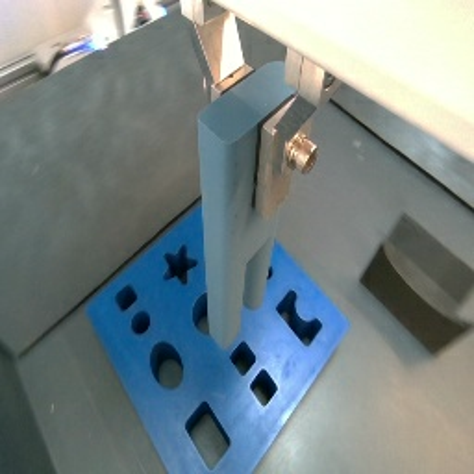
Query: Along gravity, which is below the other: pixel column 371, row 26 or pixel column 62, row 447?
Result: Pixel column 62, row 447
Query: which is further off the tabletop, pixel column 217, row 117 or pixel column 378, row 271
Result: Pixel column 217, row 117
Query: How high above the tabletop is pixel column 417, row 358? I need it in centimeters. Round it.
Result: Around 0 cm
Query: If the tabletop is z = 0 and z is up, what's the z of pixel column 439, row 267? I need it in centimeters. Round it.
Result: Around 2 cm
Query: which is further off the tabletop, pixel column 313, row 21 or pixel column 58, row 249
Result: Pixel column 313, row 21
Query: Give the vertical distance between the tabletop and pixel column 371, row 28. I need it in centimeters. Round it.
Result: Around 34 cm
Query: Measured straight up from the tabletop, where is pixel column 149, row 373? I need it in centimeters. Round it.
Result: Around 5 cm
